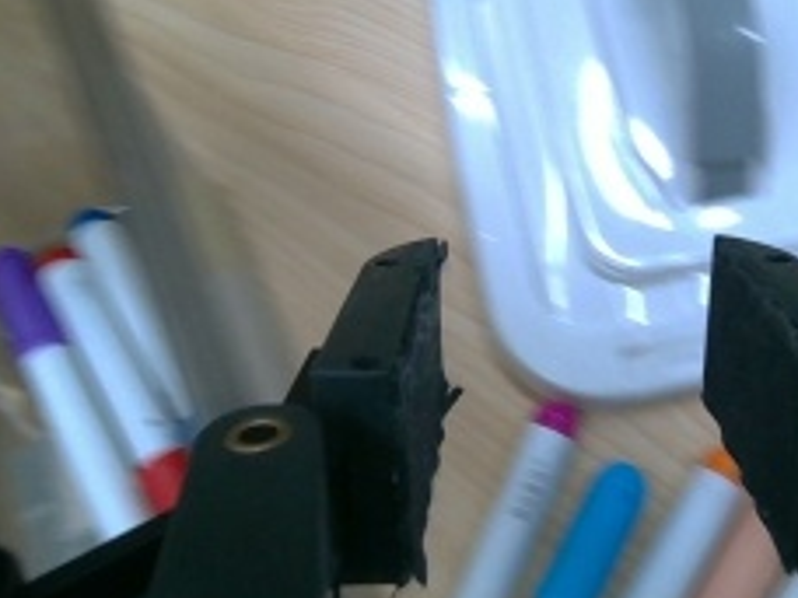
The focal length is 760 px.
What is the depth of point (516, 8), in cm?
30.1
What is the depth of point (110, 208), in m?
0.288
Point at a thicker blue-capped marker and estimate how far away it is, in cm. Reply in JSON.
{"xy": [600, 533], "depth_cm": 21.6}
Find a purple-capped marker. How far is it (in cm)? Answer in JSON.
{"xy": [33, 330], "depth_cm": 24.7}
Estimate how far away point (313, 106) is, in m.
0.299
